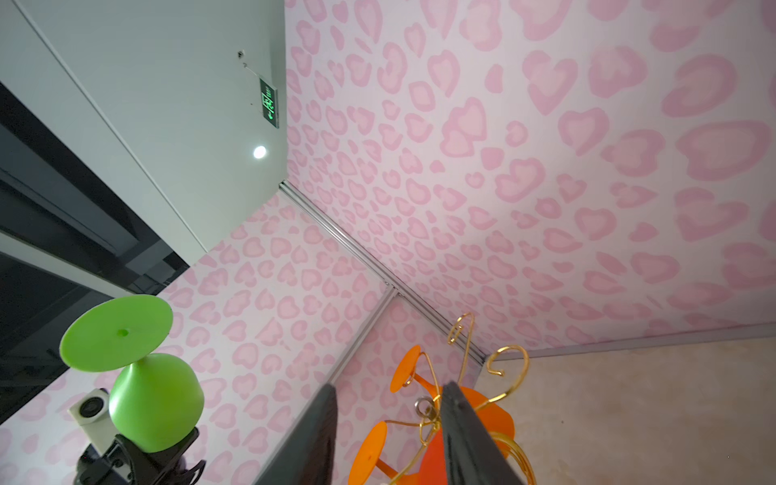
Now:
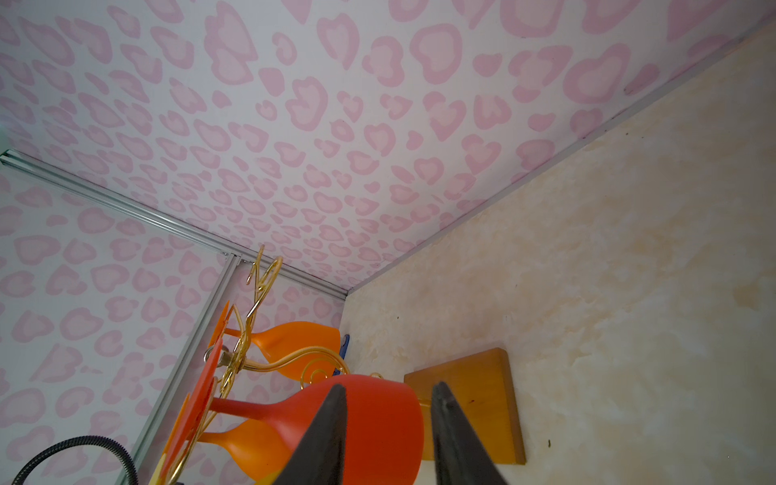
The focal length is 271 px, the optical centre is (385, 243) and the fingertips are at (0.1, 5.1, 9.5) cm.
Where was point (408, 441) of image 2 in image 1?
out of view
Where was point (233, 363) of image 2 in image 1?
[436, 419]
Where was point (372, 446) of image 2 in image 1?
out of view
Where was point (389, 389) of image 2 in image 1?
out of view
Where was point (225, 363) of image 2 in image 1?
[430, 418]
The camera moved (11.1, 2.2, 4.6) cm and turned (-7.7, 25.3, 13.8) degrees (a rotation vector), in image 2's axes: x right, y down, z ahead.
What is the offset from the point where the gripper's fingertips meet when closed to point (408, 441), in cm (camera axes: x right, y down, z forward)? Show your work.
In image 1: out of view, so can't triangulate
Depth by eye ≈ 21.7 cm
Right of the camera ≈ 1.8 cm
Down from the camera ≈ 14.8 cm
Offset = (right, down, depth) - fingertips = (1.8, 14.8, 21.7) - (0.1, 5.1, 9.5) = (1.7, 9.7, 12.2) cm
Between the fingers? no
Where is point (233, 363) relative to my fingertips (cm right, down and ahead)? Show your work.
In image 1: (436, 419)
Lens distortion: small
Without the rotation = (436, 419) rotated by (7.7, -25.3, -13.8) degrees = (350, 367)
Shift in x = 350 - 233 = 117 px
Pixels from centre = 350 - 385 = -35 px
Depth = (focal length * move right - pixels from centre * move ahead) / shift = (271 * 11.1 - (-35) * 4.6) / 117 = (3008.1 - (-161)) / 117 = 3169.1 / 117 = 27.1 cm
Right of the camera ≈ -15.2 cm
Down from the camera ≈ 11.2 cm
Offset = (right, down, depth) - fingertips = (-15.2, 11.2, 27.1) - (0.1, 5.1, 9.5) = (-15.3, 6.1, 17.6) cm
Between the fingers? no
